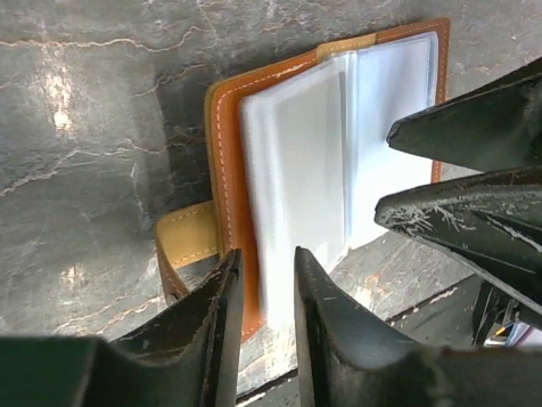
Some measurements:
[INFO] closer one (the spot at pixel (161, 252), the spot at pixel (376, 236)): the spot at pixel (161, 252)
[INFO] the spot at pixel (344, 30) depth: 7.3 inches
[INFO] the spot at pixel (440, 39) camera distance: 8.7 inches
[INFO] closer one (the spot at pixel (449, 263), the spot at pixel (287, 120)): the spot at pixel (287, 120)
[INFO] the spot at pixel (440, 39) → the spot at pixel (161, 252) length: 6.8 inches
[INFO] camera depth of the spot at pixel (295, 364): 9.5 inches
